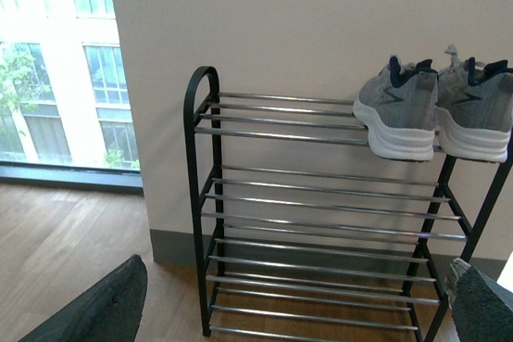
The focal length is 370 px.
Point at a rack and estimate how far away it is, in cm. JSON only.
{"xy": [351, 303], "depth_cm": 84.1}
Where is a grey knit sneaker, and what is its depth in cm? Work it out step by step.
Location: (394, 104)
Endpoints: (391, 159), (398, 60)
Apparent size = sqrt((398 - 391)**2 + (159 - 60)**2) = 99 px
Physical size ~ 12.5 cm
Depth = focal length * physical size / apparent size = 370 * 12.5 / 99 = 46.7 cm
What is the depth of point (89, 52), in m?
1.207
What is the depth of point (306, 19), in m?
0.606
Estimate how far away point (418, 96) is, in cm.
43.7
